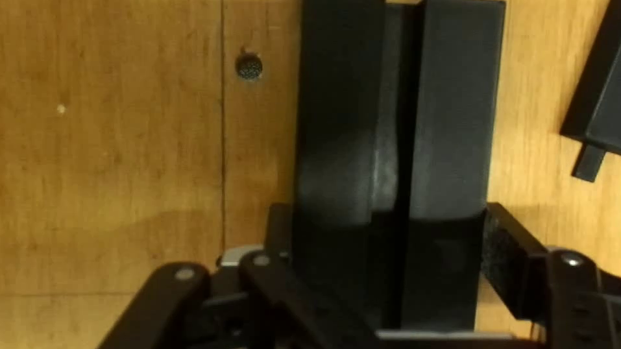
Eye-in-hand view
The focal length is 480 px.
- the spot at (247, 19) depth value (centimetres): 16.0
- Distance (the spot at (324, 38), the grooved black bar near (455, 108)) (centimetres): 4.7
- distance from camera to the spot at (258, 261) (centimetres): 11.9
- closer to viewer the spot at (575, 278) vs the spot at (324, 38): spot at (575, 278)
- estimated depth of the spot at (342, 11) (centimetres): 14.5
